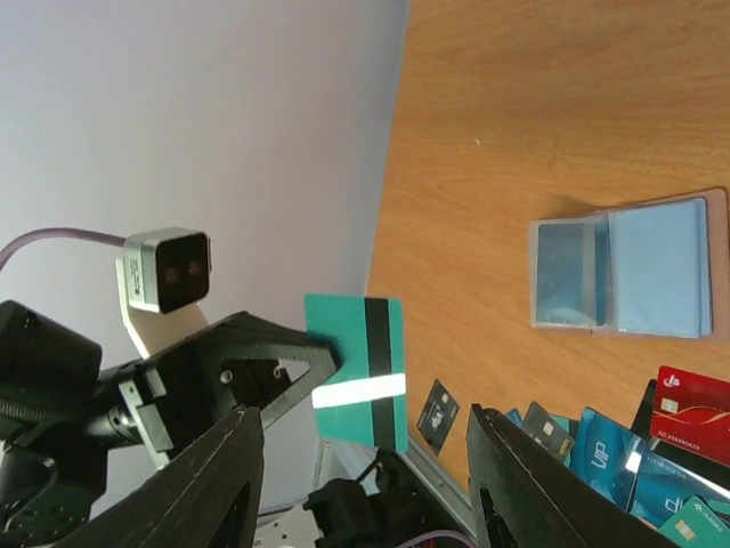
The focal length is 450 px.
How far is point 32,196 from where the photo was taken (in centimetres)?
56.0

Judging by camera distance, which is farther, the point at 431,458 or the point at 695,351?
the point at 431,458

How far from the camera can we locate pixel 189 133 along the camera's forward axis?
2.053 ft

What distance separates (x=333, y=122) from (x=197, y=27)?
23.0 centimetres

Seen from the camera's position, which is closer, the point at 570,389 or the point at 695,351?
the point at 695,351

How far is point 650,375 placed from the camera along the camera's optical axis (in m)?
0.339

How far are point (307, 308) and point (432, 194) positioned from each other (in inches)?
15.21

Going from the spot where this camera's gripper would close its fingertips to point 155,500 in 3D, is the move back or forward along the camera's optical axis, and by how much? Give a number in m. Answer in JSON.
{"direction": "back", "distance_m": 0.037}

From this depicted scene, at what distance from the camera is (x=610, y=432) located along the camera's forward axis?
1.193 ft

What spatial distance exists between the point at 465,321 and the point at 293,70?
44.7cm

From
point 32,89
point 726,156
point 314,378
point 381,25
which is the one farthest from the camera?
point 381,25

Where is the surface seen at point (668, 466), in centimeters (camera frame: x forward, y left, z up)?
(32.4, -22.4, -14.3)

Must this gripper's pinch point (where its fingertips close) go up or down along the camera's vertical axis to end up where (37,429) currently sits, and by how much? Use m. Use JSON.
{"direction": "down", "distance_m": 0.061}

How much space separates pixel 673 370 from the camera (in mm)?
324

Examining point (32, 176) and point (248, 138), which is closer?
point (32, 176)

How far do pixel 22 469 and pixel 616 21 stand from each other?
0.537 meters

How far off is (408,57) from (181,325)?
54.0cm

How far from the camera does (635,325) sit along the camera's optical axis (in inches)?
13.32

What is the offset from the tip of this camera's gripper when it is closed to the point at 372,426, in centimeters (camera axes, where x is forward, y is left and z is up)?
(14.4, -0.5, -4.9)

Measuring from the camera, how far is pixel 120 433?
280mm

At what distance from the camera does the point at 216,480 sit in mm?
71

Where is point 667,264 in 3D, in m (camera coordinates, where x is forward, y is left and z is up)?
(0.321, -0.221, 0.005)

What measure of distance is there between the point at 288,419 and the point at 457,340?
1.434ft

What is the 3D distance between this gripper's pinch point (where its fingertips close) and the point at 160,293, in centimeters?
17.9

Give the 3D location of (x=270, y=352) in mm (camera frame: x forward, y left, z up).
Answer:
(241, 49, -44)

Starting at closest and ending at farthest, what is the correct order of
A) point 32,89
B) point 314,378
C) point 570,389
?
point 314,378 → point 570,389 → point 32,89

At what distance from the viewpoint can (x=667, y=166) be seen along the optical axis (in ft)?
1.087
